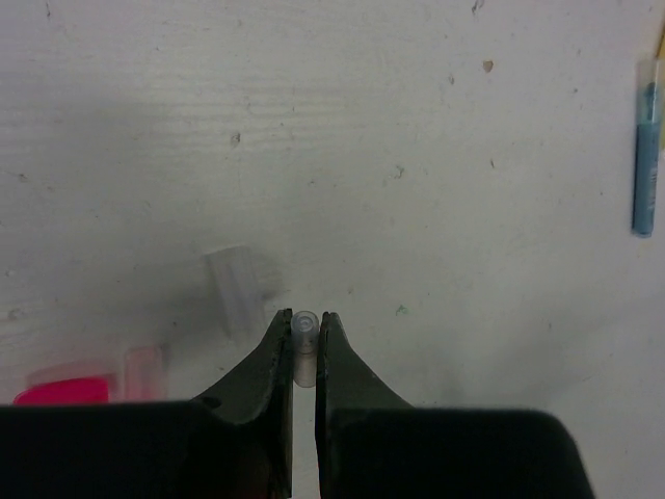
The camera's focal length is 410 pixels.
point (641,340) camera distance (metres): 0.343
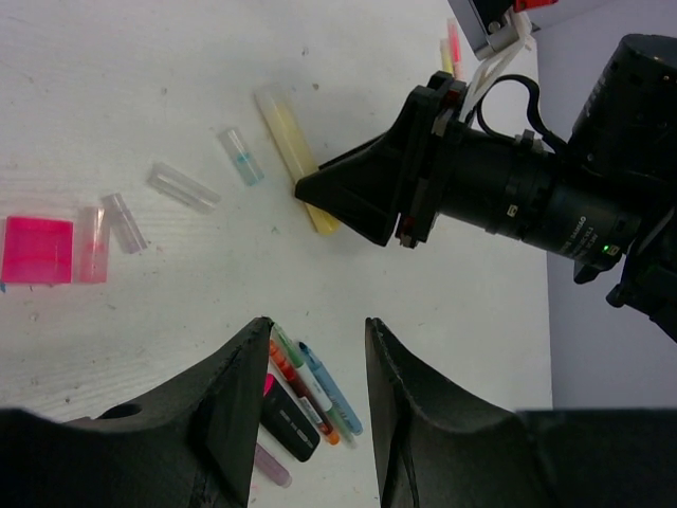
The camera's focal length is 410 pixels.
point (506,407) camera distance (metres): 0.583
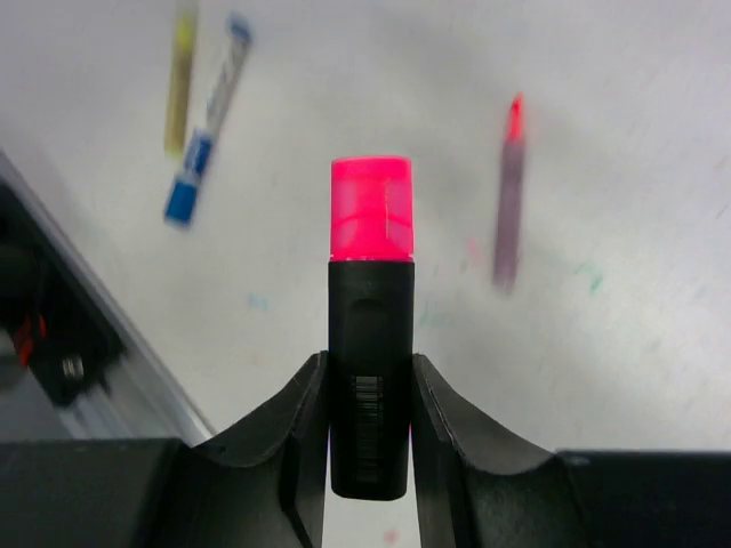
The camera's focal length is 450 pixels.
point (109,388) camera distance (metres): 0.320
